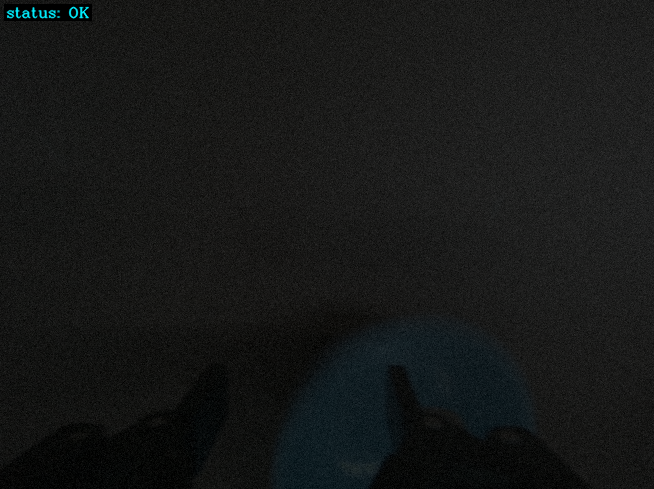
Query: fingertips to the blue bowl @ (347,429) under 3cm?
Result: No.
